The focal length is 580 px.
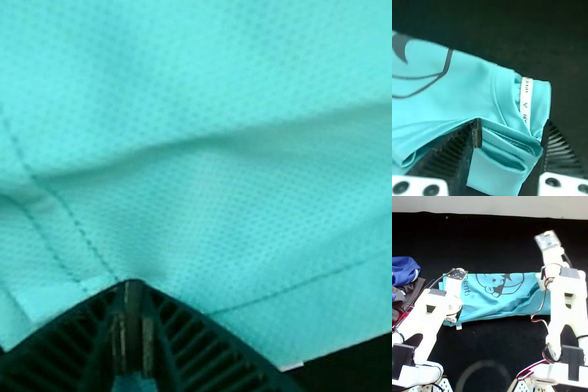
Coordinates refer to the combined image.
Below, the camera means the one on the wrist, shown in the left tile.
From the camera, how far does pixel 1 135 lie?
0.111m

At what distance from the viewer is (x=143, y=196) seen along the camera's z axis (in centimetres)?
12.0

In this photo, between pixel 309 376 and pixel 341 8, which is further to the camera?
pixel 309 376

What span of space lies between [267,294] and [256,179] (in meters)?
0.026

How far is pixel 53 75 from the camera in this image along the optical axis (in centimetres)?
11.1

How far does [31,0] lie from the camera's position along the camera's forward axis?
109mm

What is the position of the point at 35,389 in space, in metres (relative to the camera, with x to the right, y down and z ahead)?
(-0.026, 0.031, 0.094)

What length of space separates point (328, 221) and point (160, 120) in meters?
0.043

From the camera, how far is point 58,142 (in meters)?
0.112

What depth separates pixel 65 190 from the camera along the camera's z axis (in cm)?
11.8

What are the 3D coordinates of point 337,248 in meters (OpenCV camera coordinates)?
(0.031, 0.011, 0.126)

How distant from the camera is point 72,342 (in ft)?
0.347

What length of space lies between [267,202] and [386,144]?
2.7 centimetres

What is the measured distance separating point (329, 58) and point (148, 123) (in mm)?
37

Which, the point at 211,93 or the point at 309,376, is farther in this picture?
the point at 309,376

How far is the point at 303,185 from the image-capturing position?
0.123 meters
